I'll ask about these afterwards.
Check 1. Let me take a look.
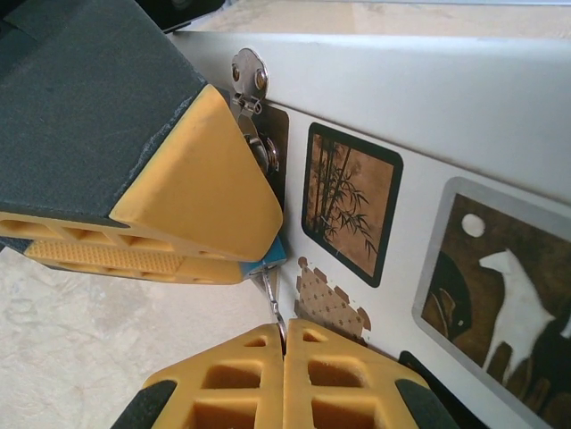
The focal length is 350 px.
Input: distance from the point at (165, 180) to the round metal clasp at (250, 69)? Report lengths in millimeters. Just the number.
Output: 41
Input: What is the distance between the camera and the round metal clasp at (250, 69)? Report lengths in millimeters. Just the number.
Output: 91
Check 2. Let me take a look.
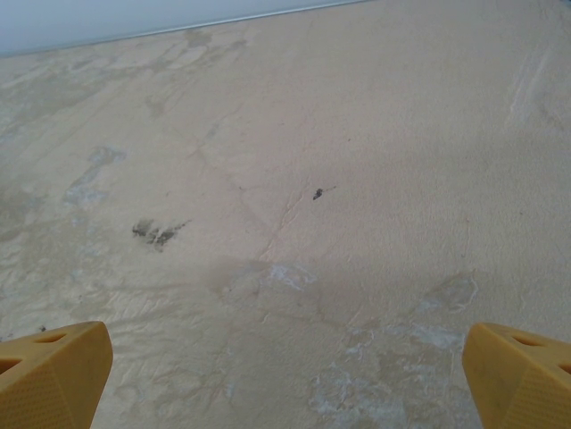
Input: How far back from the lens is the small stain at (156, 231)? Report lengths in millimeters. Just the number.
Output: 209
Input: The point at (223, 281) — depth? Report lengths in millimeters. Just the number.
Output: 181
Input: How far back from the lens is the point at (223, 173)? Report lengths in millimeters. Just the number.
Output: 231
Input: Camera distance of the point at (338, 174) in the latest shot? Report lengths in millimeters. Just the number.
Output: 216
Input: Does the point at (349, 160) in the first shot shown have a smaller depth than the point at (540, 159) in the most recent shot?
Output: yes
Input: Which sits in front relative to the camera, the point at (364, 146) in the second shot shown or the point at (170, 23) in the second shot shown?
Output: point at (364, 146) in the second shot shown
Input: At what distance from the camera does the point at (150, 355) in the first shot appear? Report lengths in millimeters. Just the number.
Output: 230
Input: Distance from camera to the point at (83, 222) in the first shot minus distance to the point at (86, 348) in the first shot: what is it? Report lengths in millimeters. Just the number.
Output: -184
